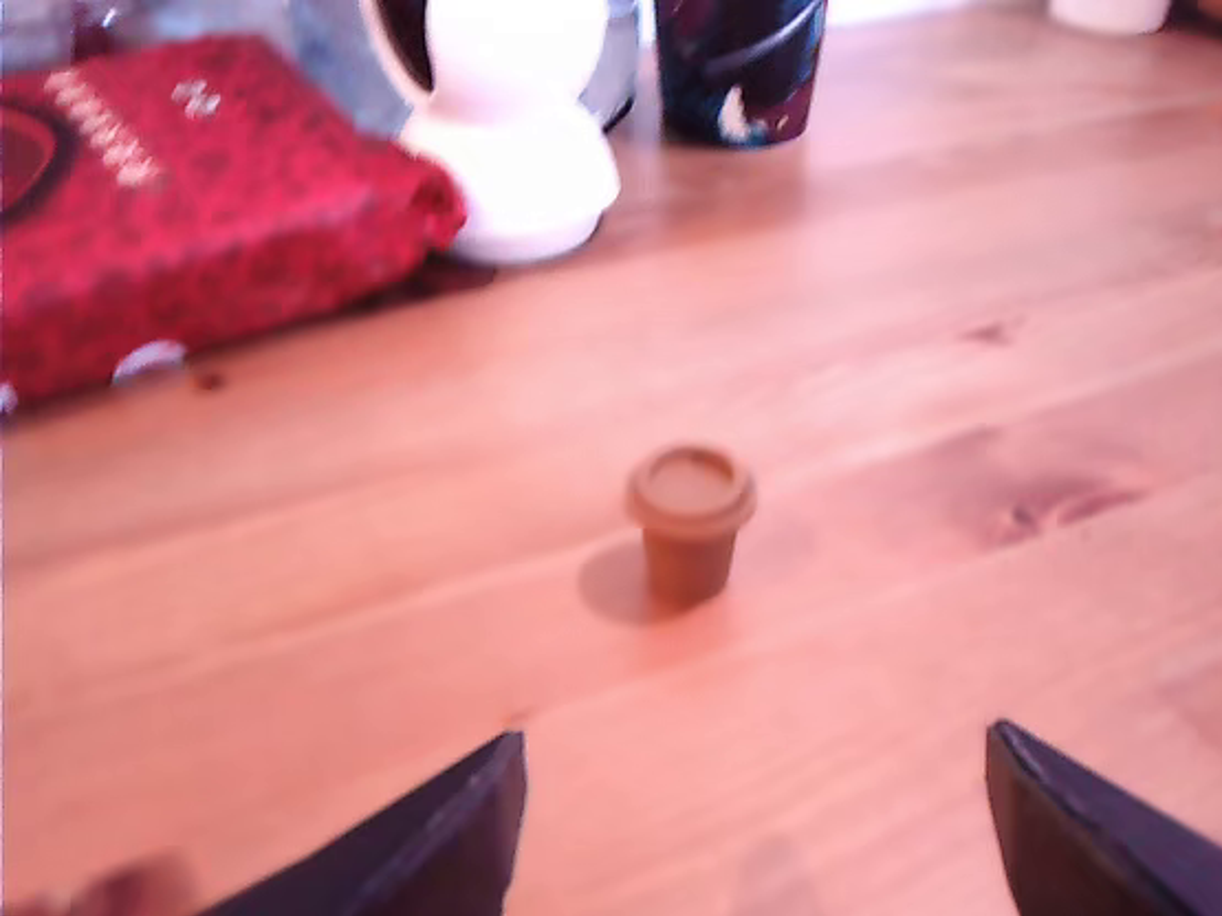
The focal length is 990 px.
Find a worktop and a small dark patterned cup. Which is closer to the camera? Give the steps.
Worktop: at (1035, 331), depth ~ 34.5 cm
Small dark patterned cup: at (738, 67), depth ~ 42.5 cm
Compare the depths: 34.5 < 42.5
Closer: worktop
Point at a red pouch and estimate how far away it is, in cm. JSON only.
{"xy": [188, 197], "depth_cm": 29.6}
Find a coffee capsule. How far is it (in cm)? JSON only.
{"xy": [688, 520], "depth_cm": 22.2}
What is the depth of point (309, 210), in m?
0.303
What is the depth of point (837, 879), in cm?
19.2
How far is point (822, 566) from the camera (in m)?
0.256
